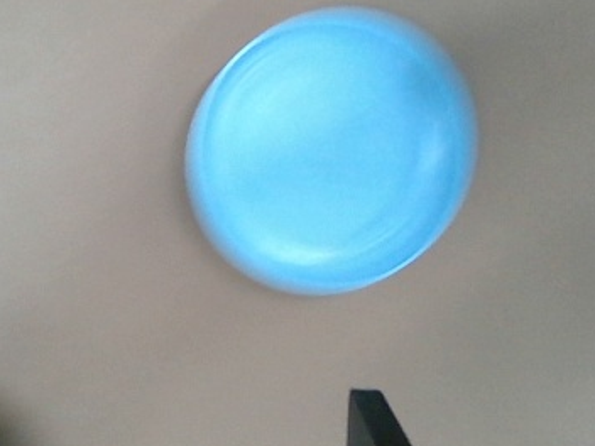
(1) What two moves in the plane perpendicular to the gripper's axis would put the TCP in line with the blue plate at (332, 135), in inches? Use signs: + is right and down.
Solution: 4.2, -1.7
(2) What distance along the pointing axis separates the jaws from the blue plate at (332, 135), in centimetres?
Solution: 31.6
